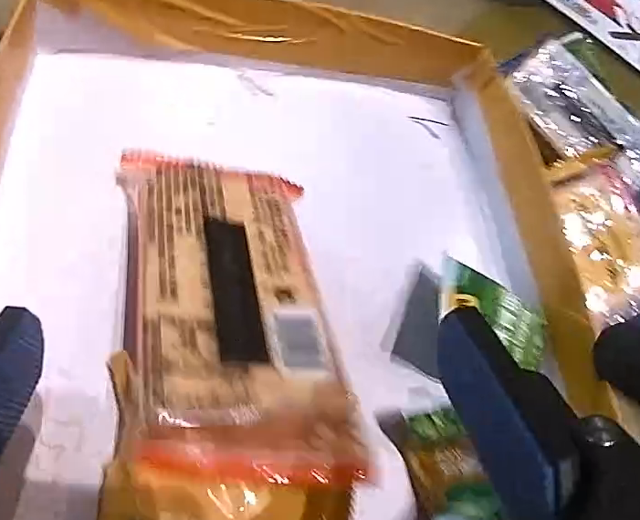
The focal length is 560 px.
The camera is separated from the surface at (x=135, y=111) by 22 centimeters.
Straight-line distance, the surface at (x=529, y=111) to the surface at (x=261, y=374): 23 centimeters.
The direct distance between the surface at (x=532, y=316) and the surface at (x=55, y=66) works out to 23 centimeters.
